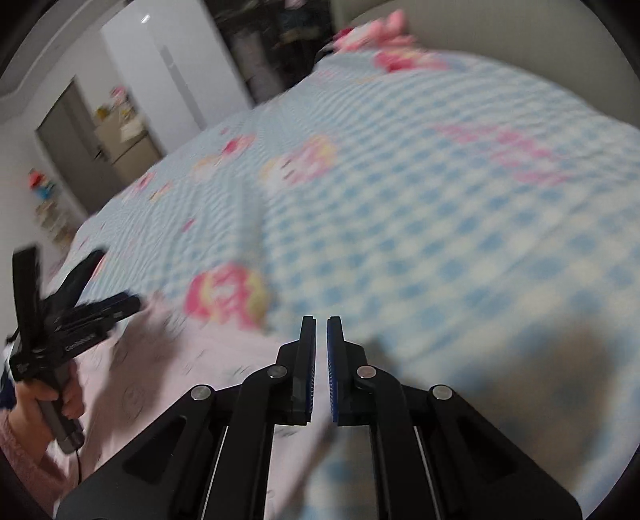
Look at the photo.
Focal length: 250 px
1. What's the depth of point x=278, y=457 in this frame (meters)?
0.101 meters
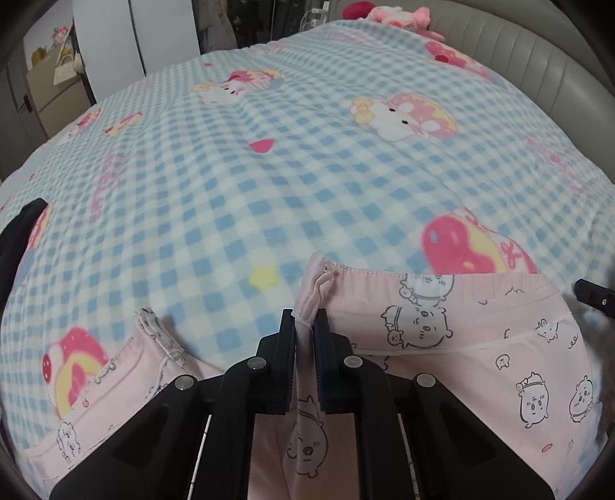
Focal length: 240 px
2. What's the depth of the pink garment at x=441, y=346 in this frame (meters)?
0.116 meters
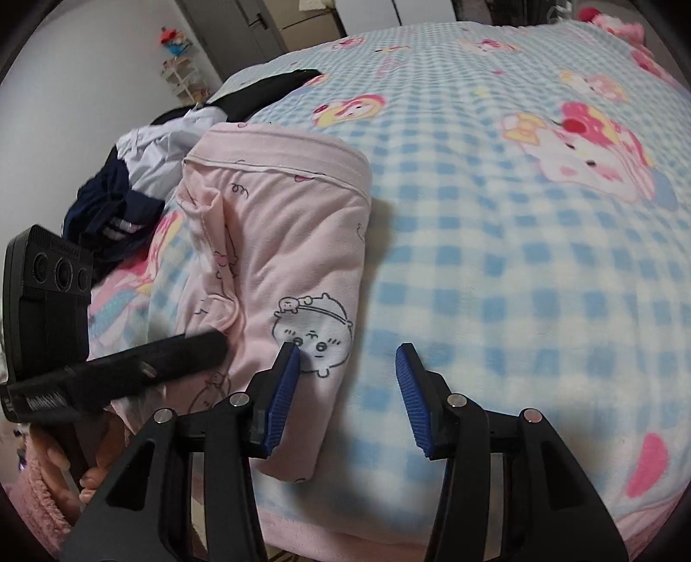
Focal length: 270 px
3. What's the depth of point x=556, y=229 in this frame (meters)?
0.116 meters
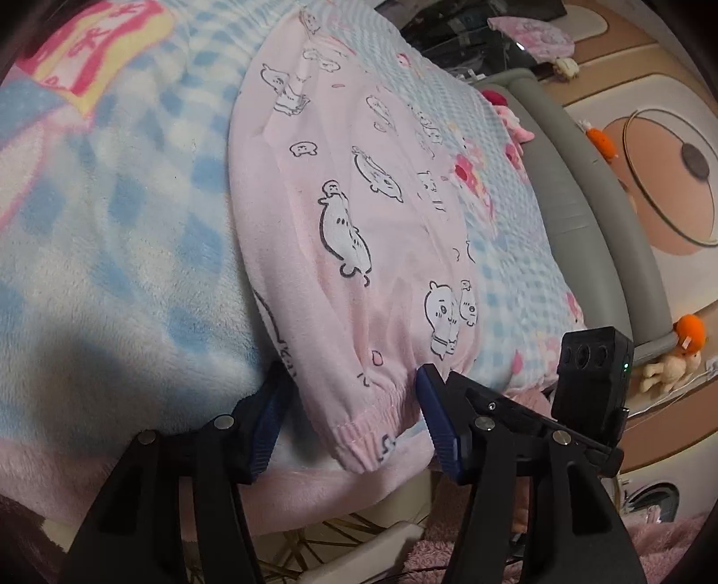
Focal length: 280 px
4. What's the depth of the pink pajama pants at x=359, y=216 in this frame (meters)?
0.122 meters
